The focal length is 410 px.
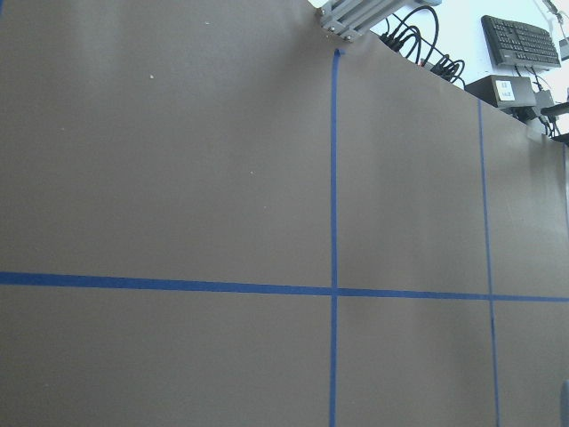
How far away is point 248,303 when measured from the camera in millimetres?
453

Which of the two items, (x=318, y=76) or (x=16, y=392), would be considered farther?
(x=318, y=76)

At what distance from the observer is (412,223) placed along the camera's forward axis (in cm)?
65.0

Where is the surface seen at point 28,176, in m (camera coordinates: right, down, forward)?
(-0.216, -0.033, 0.346)

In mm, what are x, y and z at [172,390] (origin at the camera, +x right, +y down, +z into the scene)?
(-106, 166, 391)

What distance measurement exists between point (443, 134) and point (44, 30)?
2.043 ft

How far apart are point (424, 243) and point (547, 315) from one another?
44.3 centimetres

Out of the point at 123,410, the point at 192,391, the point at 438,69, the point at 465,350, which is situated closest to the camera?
the point at 123,410

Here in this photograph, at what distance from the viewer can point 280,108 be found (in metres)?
0.521

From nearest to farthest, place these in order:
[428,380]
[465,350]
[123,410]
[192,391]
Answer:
[123,410], [192,391], [428,380], [465,350]

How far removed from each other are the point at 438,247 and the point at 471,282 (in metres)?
0.108

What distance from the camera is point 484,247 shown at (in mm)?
771

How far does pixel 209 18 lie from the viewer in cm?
47.7

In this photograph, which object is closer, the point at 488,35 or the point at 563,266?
the point at 563,266

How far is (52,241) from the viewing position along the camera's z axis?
0.350 metres

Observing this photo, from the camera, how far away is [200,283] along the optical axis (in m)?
0.423

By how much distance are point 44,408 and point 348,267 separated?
0.366m

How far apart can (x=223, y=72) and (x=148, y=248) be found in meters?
0.221

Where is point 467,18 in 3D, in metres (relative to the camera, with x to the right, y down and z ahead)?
(0.477, -0.515, 1.075)

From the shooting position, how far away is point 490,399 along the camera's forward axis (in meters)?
0.710

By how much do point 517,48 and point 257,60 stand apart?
103.2 cm

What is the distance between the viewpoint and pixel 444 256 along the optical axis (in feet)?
2.258
